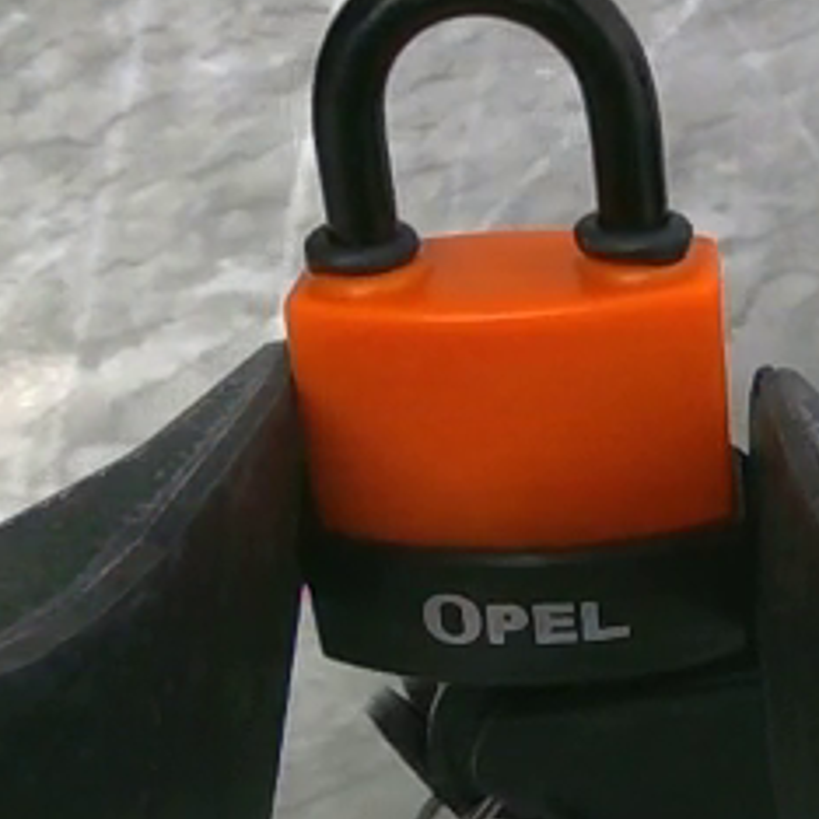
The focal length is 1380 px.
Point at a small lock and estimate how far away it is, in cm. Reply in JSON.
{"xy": [509, 390], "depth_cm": 12.9}
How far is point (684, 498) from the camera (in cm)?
13.3
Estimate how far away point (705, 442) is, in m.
0.13
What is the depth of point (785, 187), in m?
0.33
